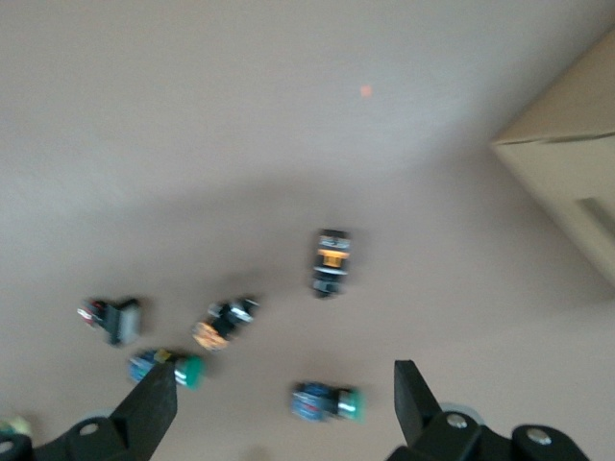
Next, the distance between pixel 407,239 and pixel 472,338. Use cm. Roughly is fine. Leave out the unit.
15

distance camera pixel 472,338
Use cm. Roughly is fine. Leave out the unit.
44

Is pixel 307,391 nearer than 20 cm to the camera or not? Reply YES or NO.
NO

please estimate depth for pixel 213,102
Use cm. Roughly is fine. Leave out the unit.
40

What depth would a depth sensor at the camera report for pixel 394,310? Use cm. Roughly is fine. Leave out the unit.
44

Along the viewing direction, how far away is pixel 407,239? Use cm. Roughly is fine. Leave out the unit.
42

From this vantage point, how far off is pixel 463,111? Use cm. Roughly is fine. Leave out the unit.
39

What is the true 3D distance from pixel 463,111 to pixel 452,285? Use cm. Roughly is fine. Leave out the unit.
19

